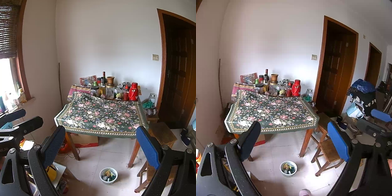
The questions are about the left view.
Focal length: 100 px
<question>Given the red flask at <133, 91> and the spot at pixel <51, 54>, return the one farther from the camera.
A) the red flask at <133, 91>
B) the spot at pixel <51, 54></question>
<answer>B</answer>
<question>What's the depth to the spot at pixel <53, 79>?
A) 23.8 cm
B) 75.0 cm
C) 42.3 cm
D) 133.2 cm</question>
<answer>D</answer>
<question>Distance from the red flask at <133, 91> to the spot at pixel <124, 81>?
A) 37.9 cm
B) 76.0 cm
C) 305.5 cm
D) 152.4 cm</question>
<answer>A</answer>
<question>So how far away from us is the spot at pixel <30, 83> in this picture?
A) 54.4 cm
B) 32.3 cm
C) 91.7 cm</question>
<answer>C</answer>
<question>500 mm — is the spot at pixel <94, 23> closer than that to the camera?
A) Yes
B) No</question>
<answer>B</answer>
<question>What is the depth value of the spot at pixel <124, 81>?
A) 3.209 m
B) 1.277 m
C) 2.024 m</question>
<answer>B</answer>
